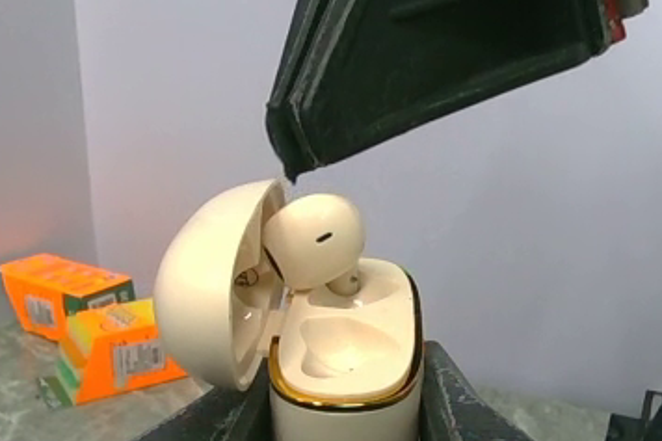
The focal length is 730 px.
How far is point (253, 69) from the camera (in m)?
0.806
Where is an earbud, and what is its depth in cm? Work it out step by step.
Location: (311, 240)
Edge pixels: (308, 290), (317, 193)
Size in the image = sqrt((317 - 308)**2 + (290 - 193)**2) = 97 px
Actual size ~ 1.7 cm
Depth = focal length * actual size / size in the image = 730 * 1.7 / 97 = 12.8 cm
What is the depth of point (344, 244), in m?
0.122
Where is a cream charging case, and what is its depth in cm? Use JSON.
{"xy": [344, 356], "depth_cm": 11.1}
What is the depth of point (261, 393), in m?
0.111
